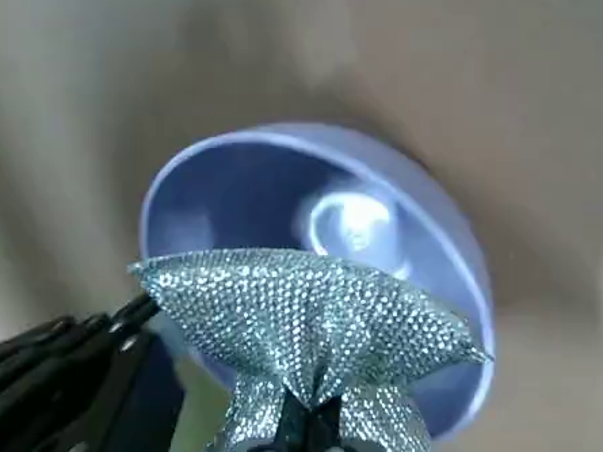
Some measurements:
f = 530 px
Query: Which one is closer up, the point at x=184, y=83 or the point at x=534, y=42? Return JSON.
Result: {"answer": "point at x=534, y=42"}
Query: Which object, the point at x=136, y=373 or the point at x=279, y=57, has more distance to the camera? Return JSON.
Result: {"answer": "point at x=279, y=57"}
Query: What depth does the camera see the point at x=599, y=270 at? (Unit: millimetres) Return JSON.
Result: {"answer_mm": 193}
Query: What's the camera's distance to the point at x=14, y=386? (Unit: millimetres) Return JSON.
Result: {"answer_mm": 175}
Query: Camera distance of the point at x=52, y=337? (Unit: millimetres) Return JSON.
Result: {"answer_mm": 200}
